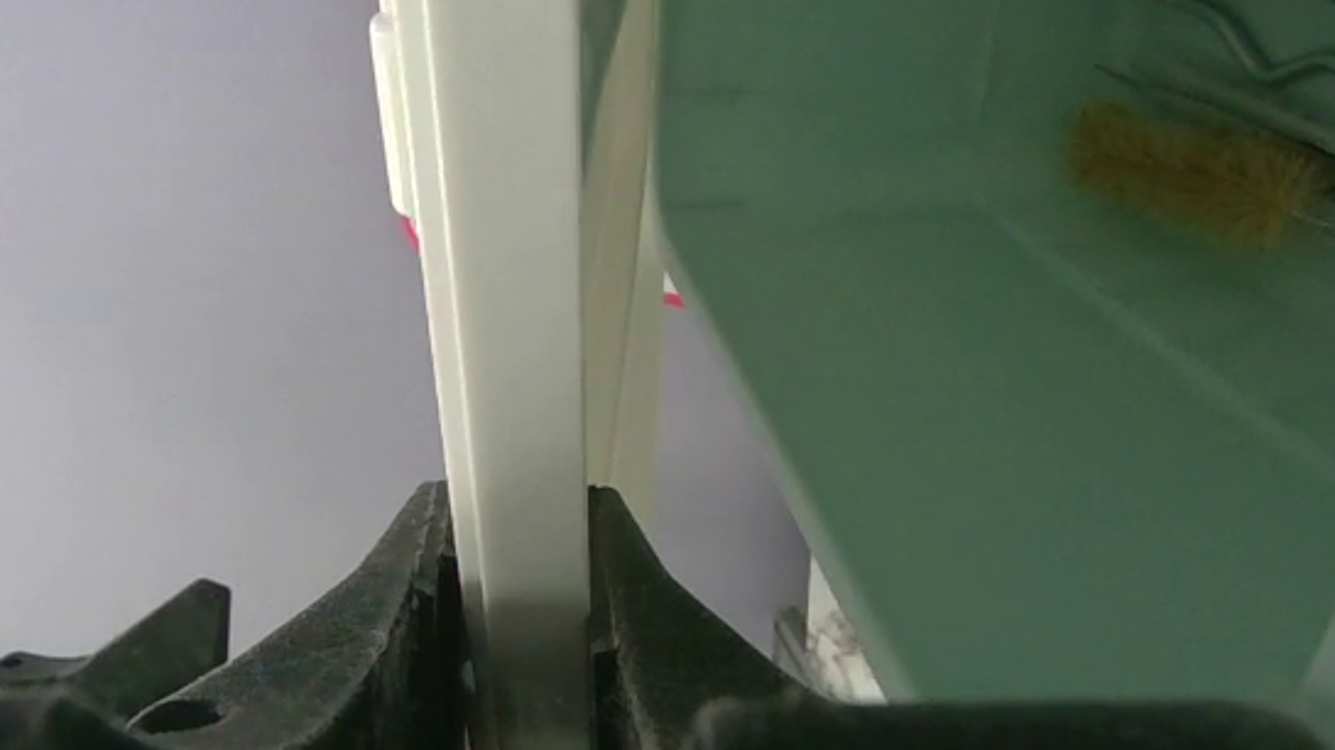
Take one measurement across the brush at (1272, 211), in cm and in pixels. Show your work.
Real span ≈ 2.7 cm
Edges: (1265, 249), (1287, 144)
Span in pixels = √((1287 − 1265)² + (249 − 144)²) = 107 px
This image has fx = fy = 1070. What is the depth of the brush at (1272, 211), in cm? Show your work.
Depth = focal length × real span / span in pixels = 1070 × 2.7 / 107 = 27.0 cm
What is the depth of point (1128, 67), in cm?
32.0
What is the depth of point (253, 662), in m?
0.09
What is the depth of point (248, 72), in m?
0.60
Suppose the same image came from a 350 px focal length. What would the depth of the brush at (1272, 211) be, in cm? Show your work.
Depth = focal length × real span / span in pixels = 350 × 2.7 / 107 = 8.8 cm
